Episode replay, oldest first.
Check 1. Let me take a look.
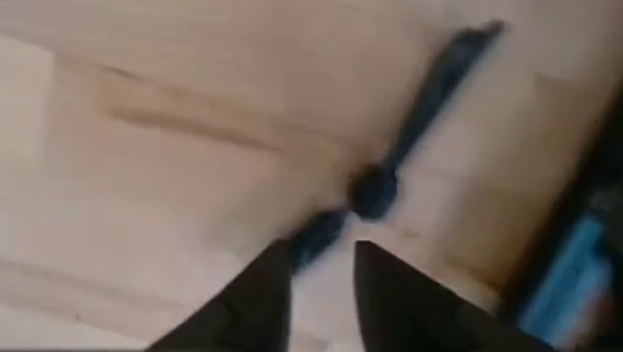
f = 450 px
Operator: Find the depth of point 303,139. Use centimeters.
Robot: 17.9 cm
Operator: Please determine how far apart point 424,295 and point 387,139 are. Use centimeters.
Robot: 11.0 cm
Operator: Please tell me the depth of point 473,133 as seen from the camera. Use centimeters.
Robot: 18.3 cm
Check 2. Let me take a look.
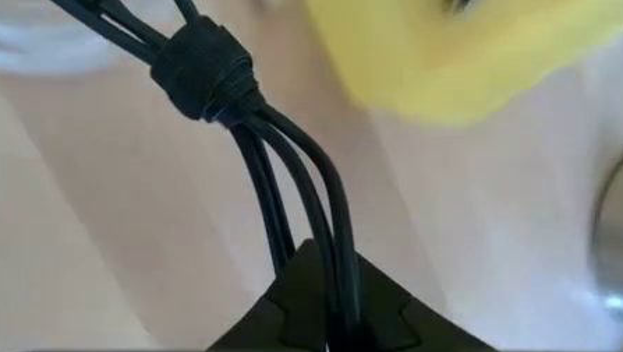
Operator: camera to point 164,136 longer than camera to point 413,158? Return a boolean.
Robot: False
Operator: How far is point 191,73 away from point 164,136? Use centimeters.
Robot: 11.0 cm
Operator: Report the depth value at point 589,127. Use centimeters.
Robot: 29.1 cm
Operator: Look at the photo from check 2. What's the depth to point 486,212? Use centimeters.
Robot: 26.4 cm
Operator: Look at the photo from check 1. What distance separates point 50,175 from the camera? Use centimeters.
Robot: 17.6 cm
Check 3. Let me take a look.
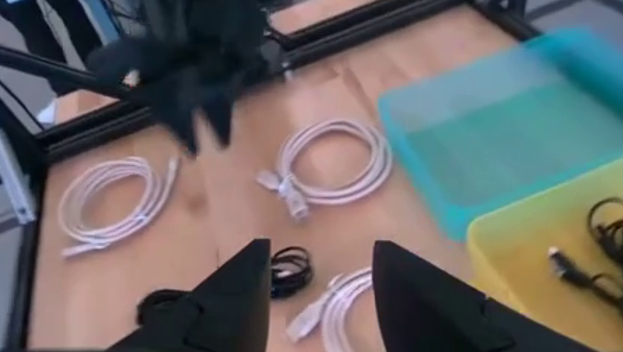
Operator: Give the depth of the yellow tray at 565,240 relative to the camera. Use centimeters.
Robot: 43.8 cm
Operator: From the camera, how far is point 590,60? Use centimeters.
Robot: 54.3 cm
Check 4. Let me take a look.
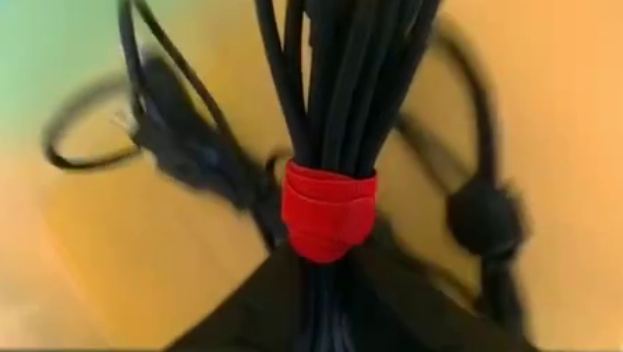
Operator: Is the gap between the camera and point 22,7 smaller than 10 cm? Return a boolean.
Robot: False
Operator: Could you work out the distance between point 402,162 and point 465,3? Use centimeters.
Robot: 5.9 cm
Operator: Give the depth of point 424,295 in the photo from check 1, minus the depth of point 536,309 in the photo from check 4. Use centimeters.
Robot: -6.8 cm
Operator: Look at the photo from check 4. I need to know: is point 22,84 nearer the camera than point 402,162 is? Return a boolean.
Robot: False
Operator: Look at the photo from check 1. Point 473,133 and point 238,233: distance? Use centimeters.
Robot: 10.4 cm
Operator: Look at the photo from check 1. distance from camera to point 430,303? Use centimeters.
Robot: 7.4 cm
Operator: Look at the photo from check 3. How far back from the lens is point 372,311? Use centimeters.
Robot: 43.2 cm
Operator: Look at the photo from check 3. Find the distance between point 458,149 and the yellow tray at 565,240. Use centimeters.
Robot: 15.3 cm
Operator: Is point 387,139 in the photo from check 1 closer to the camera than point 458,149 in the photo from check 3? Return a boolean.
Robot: True
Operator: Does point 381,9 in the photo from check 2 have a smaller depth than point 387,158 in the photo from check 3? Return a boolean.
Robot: True
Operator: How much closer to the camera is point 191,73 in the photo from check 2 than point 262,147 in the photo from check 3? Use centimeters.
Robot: 52.1 cm
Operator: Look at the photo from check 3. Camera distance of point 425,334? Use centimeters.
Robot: 7.8 cm
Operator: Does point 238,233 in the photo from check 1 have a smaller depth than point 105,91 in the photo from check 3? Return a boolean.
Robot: True
